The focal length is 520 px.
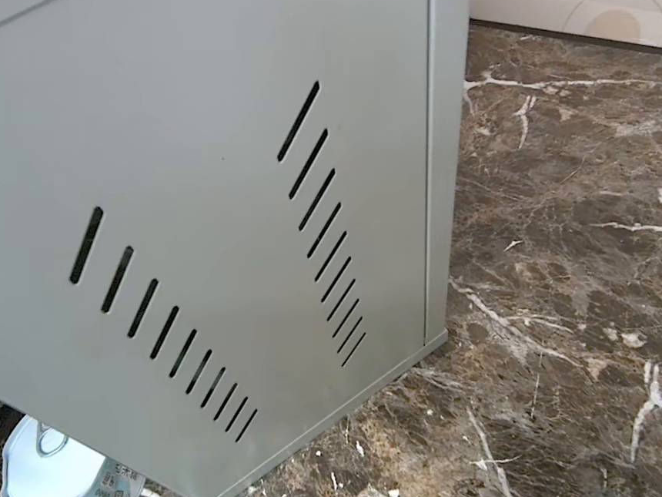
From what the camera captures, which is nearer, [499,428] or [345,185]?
[345,185]

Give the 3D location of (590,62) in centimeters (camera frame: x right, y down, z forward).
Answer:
(27.3, -18.4, 54.4)

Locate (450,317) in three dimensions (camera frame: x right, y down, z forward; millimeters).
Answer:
(95, 51, 417)

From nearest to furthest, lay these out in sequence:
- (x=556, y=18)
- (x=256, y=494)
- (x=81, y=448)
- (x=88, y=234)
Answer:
(x=88, y=234) → (x=81, y=448) → (x=256, y=494) → (x=556, y=18)

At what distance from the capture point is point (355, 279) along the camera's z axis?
0.27 meters

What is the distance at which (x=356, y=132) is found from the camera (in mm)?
193

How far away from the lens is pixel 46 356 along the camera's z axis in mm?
179

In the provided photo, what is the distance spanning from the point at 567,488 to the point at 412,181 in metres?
0.24

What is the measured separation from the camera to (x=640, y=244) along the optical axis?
0.42m

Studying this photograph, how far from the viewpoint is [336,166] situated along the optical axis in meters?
0.20

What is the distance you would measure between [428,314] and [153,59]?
259 millimetres

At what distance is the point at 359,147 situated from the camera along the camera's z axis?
0.20 m

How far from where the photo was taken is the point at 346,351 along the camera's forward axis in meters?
0.32

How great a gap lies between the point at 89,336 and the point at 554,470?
1.007 ft

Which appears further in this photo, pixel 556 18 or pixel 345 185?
pixel 556 18

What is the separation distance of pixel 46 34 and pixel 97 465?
0.966 ft

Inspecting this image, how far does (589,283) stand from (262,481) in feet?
0.95

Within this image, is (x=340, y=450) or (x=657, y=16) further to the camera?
(x=657, y=16)

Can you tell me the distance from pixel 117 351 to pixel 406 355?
0.23 meters

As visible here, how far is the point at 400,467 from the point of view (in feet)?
1.20

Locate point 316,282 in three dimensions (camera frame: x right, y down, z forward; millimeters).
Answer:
(-7, 15, 248)

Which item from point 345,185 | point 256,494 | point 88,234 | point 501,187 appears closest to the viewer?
point 88,234

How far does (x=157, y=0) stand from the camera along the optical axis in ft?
0.40
